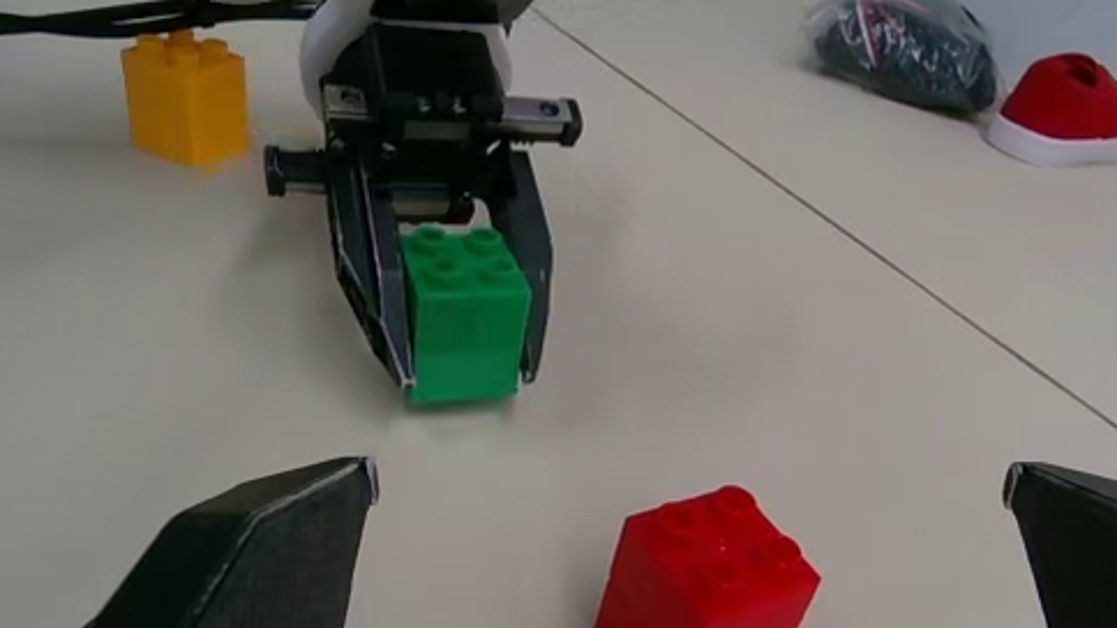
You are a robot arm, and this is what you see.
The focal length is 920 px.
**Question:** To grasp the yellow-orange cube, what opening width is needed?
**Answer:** 42 millimetres.

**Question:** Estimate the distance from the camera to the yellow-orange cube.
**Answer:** 324 millimetres.

